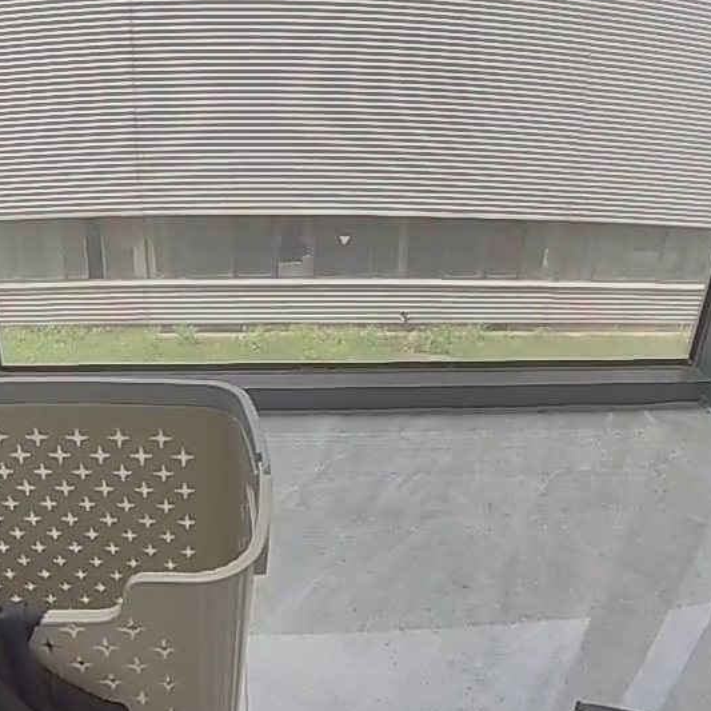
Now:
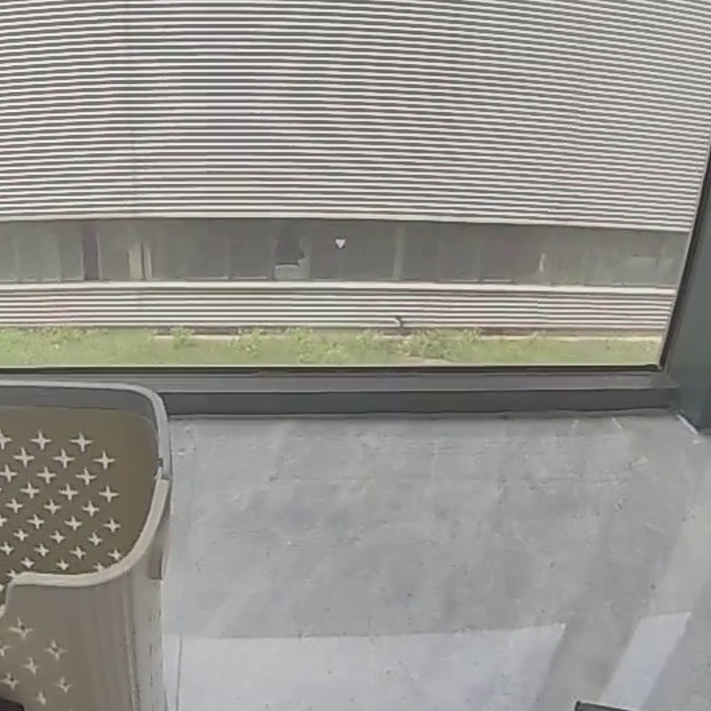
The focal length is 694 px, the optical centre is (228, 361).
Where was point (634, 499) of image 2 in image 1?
[672, 490]
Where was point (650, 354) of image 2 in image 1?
[675, 348]
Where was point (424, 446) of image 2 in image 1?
[466, 440]
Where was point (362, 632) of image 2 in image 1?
[422, 624]
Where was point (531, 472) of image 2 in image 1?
[571, 465]
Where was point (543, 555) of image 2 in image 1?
[590, 546]
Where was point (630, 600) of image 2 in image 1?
[676, 589]
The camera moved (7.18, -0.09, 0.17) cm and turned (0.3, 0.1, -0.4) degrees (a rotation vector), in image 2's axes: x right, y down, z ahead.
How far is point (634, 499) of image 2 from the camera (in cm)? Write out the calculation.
Match in image 1: (672, 490)
Lens distortion: too large to triangulate
Estimated depth ≈ 101.9 cm
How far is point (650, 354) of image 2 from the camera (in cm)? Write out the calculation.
Match in image 1: (675, 348)
Lens distortion: too large to triangulate
Estimated depth ≈ 131.9 cm
